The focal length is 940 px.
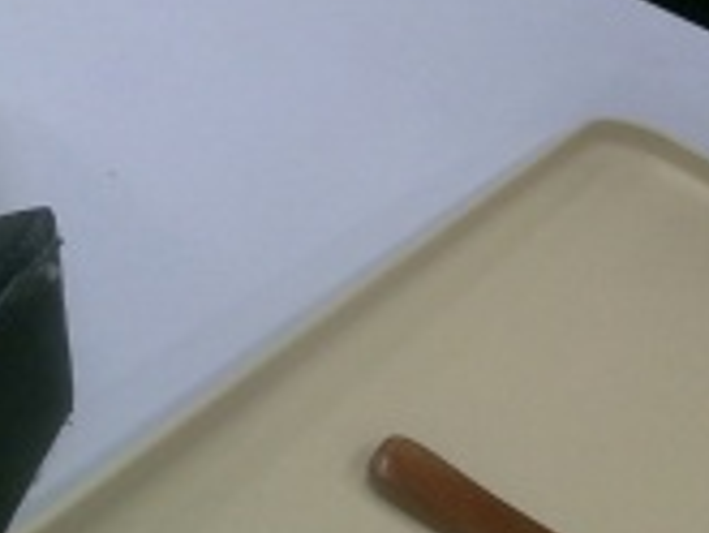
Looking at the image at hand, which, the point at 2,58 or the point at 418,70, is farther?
the point at 418,70

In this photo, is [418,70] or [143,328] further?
[418,70]

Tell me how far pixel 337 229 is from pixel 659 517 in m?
0.132

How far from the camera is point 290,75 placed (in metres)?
0.386

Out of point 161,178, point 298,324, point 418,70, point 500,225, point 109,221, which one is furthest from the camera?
point 418,70

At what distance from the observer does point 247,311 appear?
0.882 ft

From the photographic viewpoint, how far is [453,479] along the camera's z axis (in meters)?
0.225

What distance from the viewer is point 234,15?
417 millimetres

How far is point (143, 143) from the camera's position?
318 mm

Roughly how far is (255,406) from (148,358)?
34 mm

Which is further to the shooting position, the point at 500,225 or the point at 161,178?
the point at 500,225

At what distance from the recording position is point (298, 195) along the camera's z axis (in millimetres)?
322

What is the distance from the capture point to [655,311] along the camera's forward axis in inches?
12.69

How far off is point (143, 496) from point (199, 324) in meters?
0.065

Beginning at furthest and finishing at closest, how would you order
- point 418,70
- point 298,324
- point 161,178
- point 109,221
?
point 418,70 → point 161,178 → point 109,221 → point 298,324

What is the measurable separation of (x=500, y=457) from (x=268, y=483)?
0.065 metres

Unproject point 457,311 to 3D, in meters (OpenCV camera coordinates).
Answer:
(0.032, 0.014, 0.289)

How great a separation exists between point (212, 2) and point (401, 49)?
0.091 meters

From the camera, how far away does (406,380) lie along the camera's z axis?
25.9 centimetres

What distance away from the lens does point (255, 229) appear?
0.982 ft

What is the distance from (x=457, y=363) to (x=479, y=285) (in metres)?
0.040

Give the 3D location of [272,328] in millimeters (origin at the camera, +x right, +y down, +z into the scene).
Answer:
(-23, 17, 267)

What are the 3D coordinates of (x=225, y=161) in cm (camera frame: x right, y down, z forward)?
(-4.5, -3.7, 32.4)
